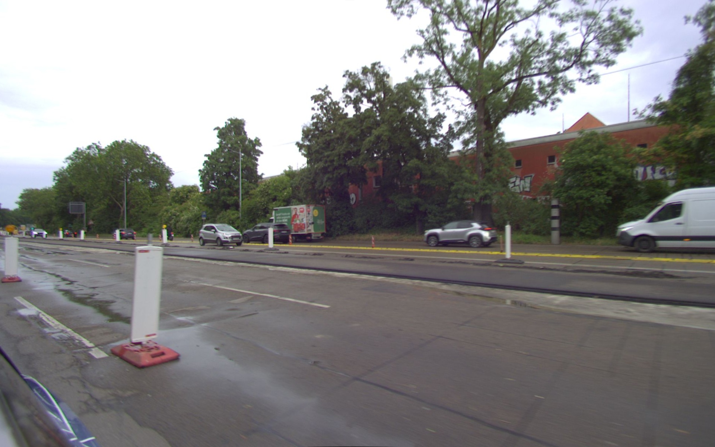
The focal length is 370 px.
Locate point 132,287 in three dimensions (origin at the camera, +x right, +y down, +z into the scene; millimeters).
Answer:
(-6059, 1749, 10229)

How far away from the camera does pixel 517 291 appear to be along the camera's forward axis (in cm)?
815

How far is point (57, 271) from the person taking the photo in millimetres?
15370

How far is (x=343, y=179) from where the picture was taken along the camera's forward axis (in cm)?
2918

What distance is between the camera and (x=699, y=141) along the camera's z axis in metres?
16.7

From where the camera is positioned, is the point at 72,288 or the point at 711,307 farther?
the point at 72,288

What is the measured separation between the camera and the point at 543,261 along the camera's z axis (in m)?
13.5

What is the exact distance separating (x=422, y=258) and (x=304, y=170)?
2490 centimetres

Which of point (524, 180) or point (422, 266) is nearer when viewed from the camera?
point (422, 266)

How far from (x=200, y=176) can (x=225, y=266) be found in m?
34.1

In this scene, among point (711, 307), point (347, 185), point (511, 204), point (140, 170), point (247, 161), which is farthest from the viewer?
point (140, 170)

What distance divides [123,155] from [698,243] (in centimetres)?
7767

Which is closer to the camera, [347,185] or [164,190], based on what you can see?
[347,185]

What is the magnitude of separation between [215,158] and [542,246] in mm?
37189

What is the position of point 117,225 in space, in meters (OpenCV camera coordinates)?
(-44.12, 0.53, 69.93)

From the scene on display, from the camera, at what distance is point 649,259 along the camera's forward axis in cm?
1273

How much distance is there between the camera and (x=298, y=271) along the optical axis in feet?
43.0

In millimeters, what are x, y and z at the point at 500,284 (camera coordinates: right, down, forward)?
(3434, 1404, 8577)

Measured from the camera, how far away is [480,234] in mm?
19936

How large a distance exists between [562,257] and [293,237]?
727 inches

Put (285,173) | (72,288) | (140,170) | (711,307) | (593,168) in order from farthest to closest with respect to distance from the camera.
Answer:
(140,170) > (285,173) > (593,168) > (72,288) > (711,307)

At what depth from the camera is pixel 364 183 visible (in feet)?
101

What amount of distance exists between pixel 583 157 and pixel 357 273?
14.4 m
